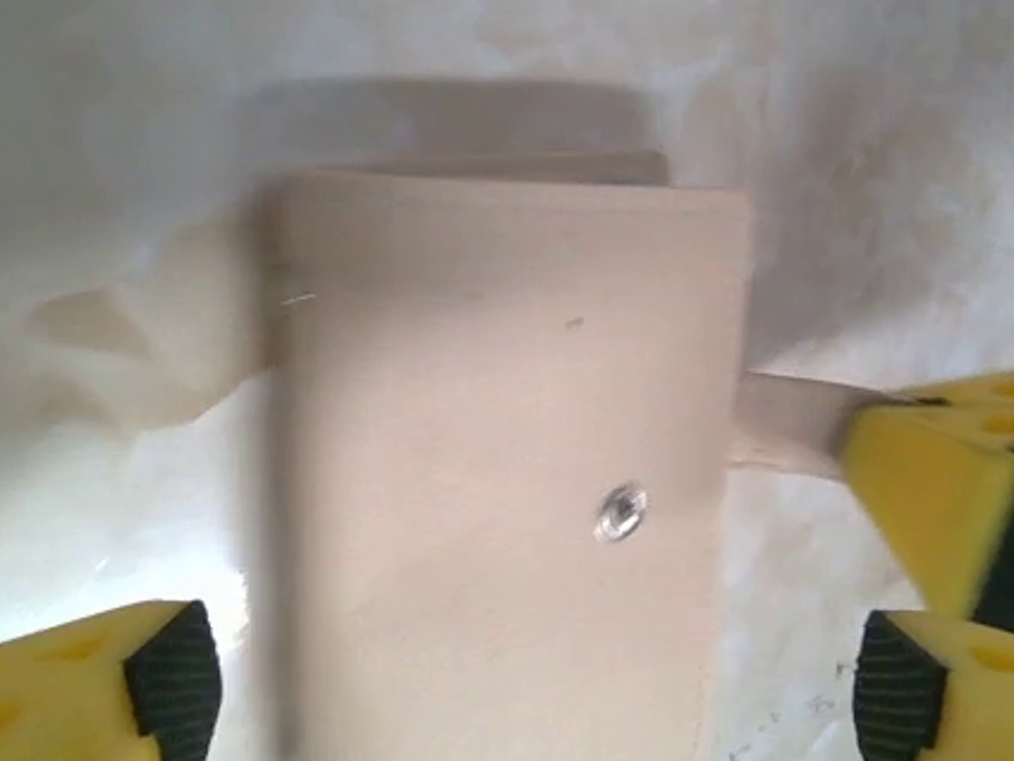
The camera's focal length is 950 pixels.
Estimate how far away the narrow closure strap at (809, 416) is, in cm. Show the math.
Actual span ≈ 1.9 cm
Opposite edges: (803, 472), (814, 382)
Span in the image = √((814 - 803)² + (472 - 382)²) = 91 px
Depth = focal length · actual span / span in the image = 950 · 1.9 / 91 = 19.8 cm
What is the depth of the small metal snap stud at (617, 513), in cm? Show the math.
Actual span ≈ 1.1 cm
Opposite edges: (596, 536), (641, 490)
Span in the image = √((641 - 596)² + (536 - 490)²) = 64 px
Depth = focal length · actual span / span in the image = 950 · 1.1 / 64 = 16.3 cm
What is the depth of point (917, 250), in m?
0.251
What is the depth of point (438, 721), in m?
0.139
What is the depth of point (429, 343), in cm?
12.8
